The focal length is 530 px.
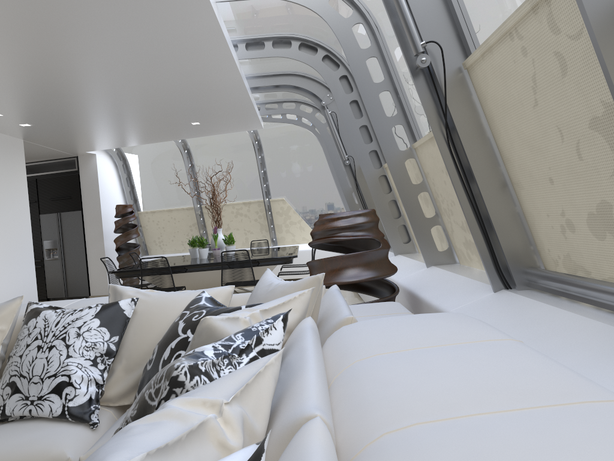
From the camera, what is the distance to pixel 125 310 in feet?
7.64

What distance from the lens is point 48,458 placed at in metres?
1.82

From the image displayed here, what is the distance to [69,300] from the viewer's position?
3.04m

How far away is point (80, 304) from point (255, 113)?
18.9 feet

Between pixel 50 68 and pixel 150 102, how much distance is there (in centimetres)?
178

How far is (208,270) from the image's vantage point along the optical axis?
6.96m

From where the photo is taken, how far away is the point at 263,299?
2204 mm

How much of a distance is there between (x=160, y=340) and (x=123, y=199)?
1003 cm

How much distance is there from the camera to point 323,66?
588 cm

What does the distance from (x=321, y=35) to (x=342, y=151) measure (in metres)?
1.99

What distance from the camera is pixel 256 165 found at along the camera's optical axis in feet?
36.1

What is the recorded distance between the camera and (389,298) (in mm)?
3528

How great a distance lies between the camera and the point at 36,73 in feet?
17.6

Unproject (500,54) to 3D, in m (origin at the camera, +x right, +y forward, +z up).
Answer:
(0.84, 2.30, 0.76)

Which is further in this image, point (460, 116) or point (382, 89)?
point (382, 89)

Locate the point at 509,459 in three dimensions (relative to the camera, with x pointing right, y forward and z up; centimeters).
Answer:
(26, 69, -30)

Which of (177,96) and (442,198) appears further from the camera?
(177,96)

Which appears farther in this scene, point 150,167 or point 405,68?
point 150,167

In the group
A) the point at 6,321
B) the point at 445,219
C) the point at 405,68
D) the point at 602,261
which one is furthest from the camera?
the point at 445,219

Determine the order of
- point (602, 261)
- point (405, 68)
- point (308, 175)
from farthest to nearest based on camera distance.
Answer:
point (308, 175)
point (405, 68)
point (602, 261)

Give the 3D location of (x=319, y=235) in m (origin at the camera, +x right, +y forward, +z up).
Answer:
(0.09, 3.61, -0.03)

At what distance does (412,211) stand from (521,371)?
339cm

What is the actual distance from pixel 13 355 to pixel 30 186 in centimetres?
1003
